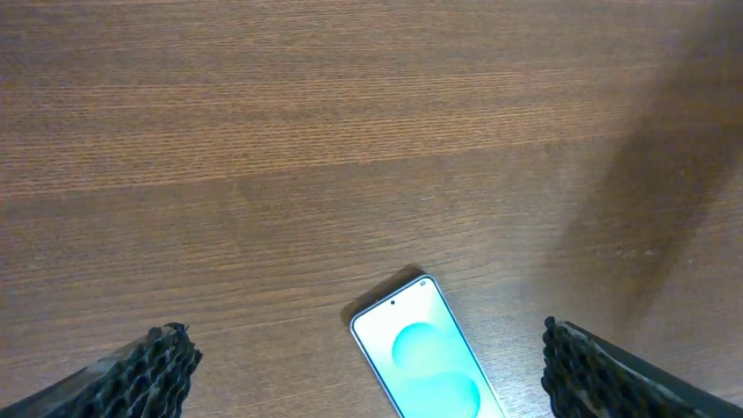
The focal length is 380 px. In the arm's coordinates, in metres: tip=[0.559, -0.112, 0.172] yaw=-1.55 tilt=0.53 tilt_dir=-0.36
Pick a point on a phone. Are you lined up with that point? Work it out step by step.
Phone: at (411, 340)
Spot straight below the gripper: (318, 265)
Offset right in the image ~ 0.067 m
Offset up in the image ~ -0.054 m
Image right, in the arm's axes = (cos(yaw), sin(yaw)) = (cos(-1.55), sin(-1.55)) = (0.021, -1.000)
Image up, in the arm's axes = (-sin(yaw), cos(yaw)) = (1.000, 0.021)
Move = offset right * image right + offset up * image up = 0.067 * (0.021, -1.000) + (-0.054) * (1.000, 0.021) = (-0.053, -0.068) m
Goal = tip + move = (0.559, -0.112) + (-0.053, -0.068) = (0.506, -0.180) m
Length of the move = sqrt((-0.053)**2 + (-0.068)**2) = 0.086 m
Lined up (within 0.02 m)? 0.086 >= 0.02, so no
